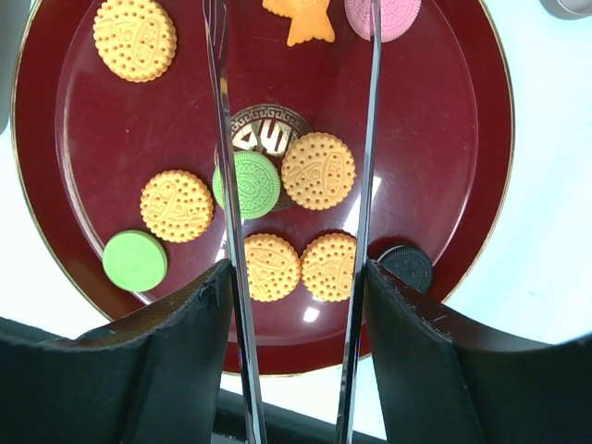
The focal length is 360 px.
Input: Would an arrow drawn from the gripper pointing away from the pink cookie at column 398, row 13 aim to the left or right?
Output: left
Input: If the red plate at column 97, row 133 were slid sideways to the farther side edge of the photo, which edge would it reach, right or left?
Output: right
Input: Swinging the camera to the right, is the red plate at column 97, row 133 lost from view later or earlier than the middle of the current shot?
Output: earlier
